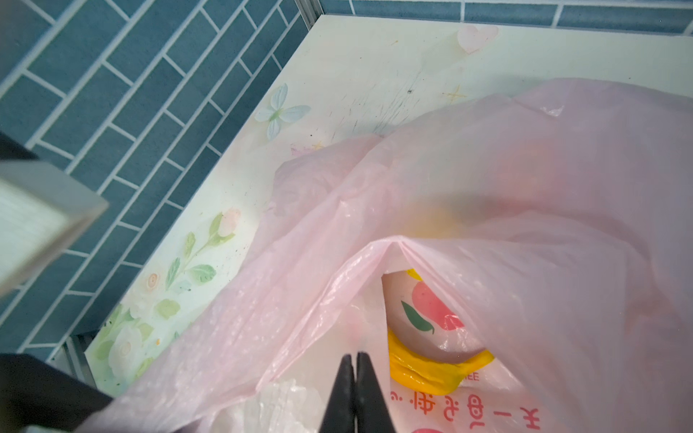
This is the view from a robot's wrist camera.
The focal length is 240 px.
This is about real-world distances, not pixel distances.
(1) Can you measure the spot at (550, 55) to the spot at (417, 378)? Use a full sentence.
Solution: The estimated distance from the spot at (417, 378) to the spot at (550, 55) is 379 millimetres.
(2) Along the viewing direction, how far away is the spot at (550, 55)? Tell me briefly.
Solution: The spot at (550, 55) sits 295 millimetres from the camera.
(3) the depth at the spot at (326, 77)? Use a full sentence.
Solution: In this image, the depth of the spot at (326, 77) is roughly 424 millimetres.
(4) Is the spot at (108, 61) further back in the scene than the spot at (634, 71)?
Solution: yes
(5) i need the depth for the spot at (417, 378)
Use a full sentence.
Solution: From the lens, the spot at (417, 378) is about 221 millimetres away.
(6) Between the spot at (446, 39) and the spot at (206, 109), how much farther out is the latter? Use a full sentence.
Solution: Relative to the camera, the spot at (206, 109) is deeper than the spot at (446, 39) by 94 millimetres.
